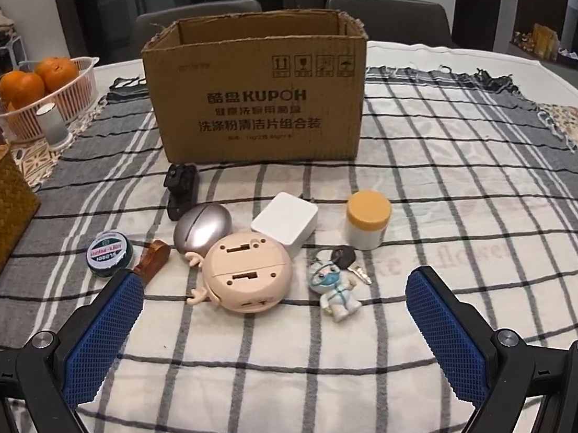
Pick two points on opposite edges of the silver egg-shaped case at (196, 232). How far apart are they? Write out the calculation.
Physical size ≈ 5.8 cm
Edge pixels: (177, 250), (224, 207)
Size in the image = √((224 − 177)² + (250 − 207)²) = 64 px
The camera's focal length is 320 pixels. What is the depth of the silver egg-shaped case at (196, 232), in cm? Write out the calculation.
Distance from the camera = focal length × physical size / size in the image = 320 × 5.8 / 64 = 29.0 cm
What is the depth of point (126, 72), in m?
0.689
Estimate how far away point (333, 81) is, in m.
0.308
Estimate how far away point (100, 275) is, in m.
0.258
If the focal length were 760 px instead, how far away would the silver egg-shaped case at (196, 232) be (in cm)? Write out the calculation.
Distance from the camera = focal length × physical size / size in the image = 760 × 5.8 / 64 = 68.9 cm
